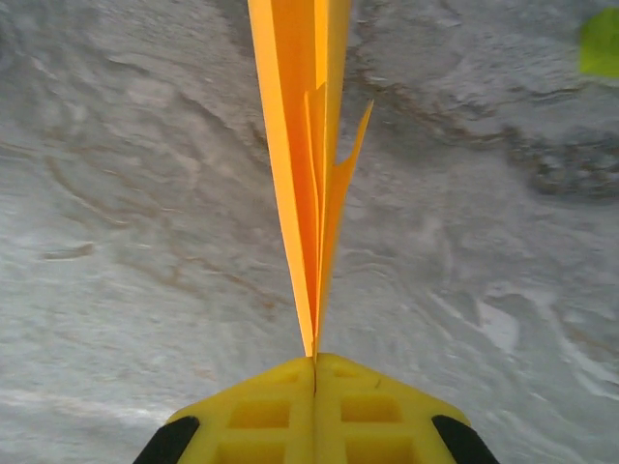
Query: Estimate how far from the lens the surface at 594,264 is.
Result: 232 millimetres
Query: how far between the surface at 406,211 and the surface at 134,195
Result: 148 millimetres
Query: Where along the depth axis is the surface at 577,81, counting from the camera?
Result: 236 millimetres
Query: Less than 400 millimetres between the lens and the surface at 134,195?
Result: Yes
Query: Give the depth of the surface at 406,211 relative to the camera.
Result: 216 millimetres
